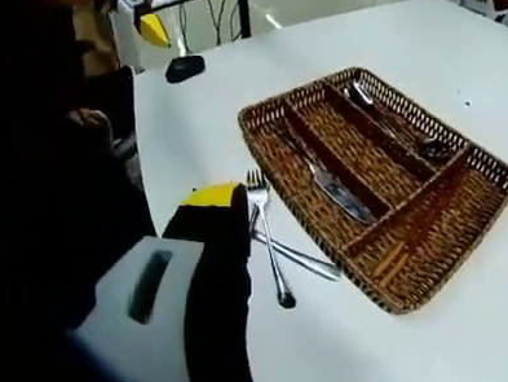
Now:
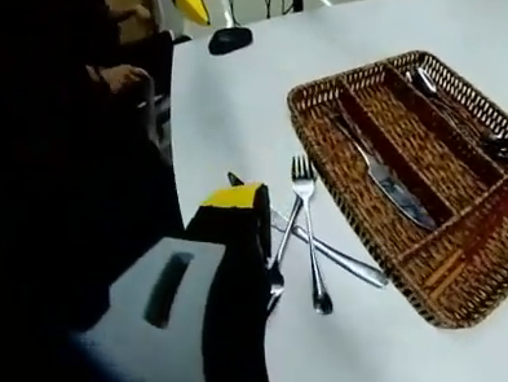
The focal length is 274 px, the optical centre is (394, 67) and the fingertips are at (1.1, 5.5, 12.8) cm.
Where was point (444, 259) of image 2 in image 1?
[388, 251]
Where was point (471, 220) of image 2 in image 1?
[410, 215]
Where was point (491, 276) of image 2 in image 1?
[437, 264]
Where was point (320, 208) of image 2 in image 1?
[275, 213]
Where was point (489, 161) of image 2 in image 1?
[422, 161]
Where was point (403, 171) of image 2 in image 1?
[344, 176]
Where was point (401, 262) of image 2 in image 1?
[348, 254]
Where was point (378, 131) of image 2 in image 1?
[319, 142]
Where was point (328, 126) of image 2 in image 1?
[277, 141]
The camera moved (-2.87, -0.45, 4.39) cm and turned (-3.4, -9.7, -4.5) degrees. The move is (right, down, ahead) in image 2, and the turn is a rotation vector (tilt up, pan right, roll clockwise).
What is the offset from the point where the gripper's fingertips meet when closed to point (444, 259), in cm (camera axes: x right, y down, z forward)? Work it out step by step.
Match in image 1: (388, 251)
Lens distortion: too large to triangulate
Depth by eye ≈ 23.6 cm
Right of the camera ≈ 5.3 cm
Down from the camera ≈ 20.4 cm
From the fingertips = (right, down, depth) − fingertips = (5.3, 20.4, 23.6) − (1.1, 5.5, 12.8) = (4.2, 14.9, 10.8) cm
Between the fingers? no
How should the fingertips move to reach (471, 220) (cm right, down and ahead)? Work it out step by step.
Match in image 1: (410, 215)
Lens distortion: too large to triangulate
Depth by eye ≈ 27.5 cm
Right of the camera ≈ 9.0 cm
Down from the camera ≈ 17.9 cm
From the fingertips = (right, down, depth) − fingertips = (9.0, 17.9, 27.5) − (1.1, 5.5, 12.8) = (7.9, 12.4, 14.7) cm
Between the fingers? no
